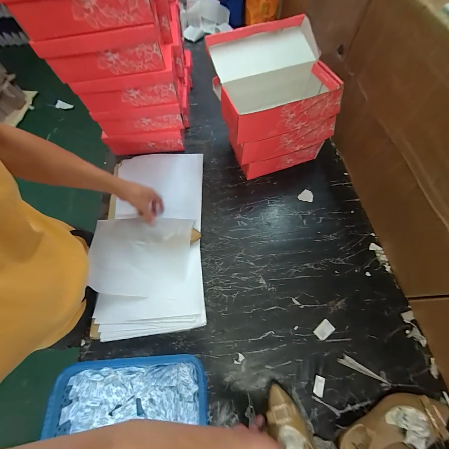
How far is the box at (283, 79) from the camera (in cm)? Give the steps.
Endpoints: (221, 110), (342, 81)
True span ≈ 34.2 cm
Span in the image = sqrt((342 - 221)^2 + (110 - 81)^2) = 124 px
Focal length ≈ 210 px
Distance = focal length * true span / span in the image = 210 * 34.2 / 124 = 57.9 cm
